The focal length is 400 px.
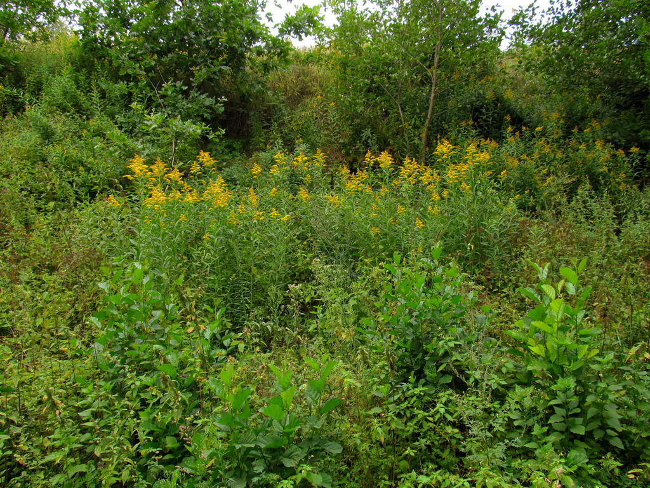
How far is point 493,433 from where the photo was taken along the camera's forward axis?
2.28 metres

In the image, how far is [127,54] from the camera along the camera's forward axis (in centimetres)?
831

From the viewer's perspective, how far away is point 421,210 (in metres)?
5.02

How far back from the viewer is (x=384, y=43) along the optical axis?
7883 millimetres

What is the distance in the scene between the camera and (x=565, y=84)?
8.12 meters

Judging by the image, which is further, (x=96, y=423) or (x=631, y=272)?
(x=631, y=272)

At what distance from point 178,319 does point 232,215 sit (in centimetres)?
151

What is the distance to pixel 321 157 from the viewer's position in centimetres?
717

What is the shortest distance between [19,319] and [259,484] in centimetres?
269

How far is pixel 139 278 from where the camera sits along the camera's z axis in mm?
2633

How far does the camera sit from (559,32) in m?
7.68

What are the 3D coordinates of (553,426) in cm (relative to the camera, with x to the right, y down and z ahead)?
(113, 90, 199)

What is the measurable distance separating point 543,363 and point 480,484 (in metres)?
0.70

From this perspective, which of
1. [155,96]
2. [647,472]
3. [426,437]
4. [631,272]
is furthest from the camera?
[155,96]

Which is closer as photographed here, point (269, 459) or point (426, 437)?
point (269, 459)

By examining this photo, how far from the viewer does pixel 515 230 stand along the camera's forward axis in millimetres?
4812

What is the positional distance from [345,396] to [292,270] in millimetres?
2251

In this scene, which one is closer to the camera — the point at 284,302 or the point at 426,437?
the point at 426,437

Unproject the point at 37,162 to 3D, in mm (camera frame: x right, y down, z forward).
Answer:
(-4708, -1326, 6594)

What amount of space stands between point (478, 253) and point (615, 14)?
19.6 ft

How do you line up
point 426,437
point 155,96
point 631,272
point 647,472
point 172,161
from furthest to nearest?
point 155,96
point 172,161
point 631,272
point 426,437
point 647,472

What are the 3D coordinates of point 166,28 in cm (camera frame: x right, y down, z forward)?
(-327, -444, 830)

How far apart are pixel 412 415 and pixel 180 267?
2708 mm
